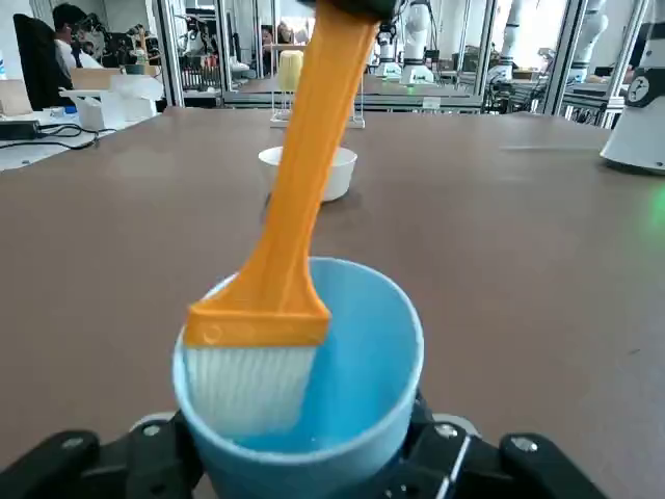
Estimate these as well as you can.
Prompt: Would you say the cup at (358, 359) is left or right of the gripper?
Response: Right

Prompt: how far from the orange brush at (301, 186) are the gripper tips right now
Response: About 0.087 m

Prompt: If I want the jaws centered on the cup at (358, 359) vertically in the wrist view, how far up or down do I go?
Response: Up by 0.015 m

